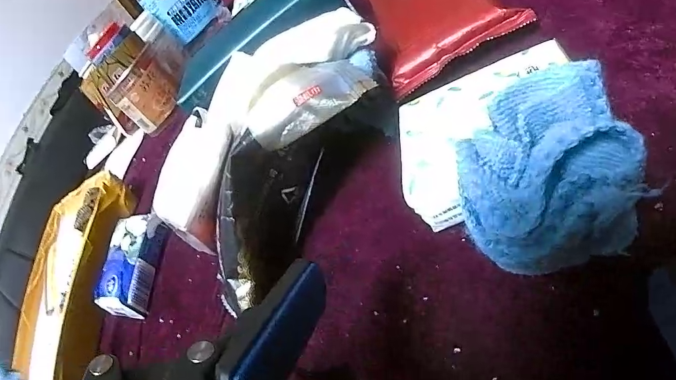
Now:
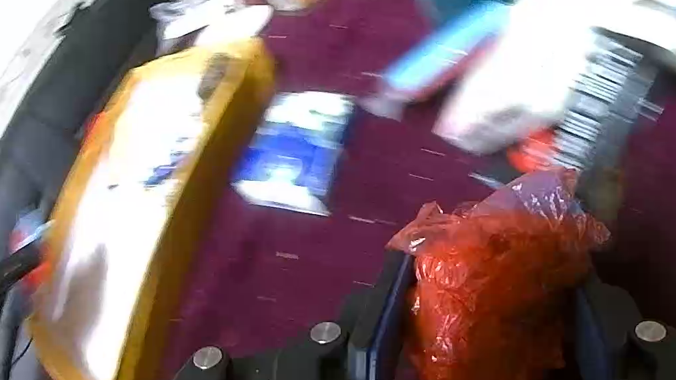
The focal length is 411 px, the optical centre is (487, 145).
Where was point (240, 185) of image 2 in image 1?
[99, 302]
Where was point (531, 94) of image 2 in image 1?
[169, 210]
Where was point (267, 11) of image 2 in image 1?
[140, 135]
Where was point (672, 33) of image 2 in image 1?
[278, 106]
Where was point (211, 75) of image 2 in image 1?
[85, 210]
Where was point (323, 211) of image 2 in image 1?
[143, 315]
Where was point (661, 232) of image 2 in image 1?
[323, 322]
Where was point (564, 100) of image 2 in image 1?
[196, 208]
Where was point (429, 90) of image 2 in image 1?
hidden
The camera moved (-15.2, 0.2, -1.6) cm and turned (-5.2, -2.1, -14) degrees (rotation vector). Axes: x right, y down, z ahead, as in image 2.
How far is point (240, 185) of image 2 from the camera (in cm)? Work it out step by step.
Same point in image 1: (99, 302)
Lens distortion: too large to triangulate
Depth ≈ 21.4 cm
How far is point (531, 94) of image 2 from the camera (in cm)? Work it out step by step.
Same point in image 1: (169, 210)
Lens distortion: too large to triangulate
Depth ≈ 15.9 cm
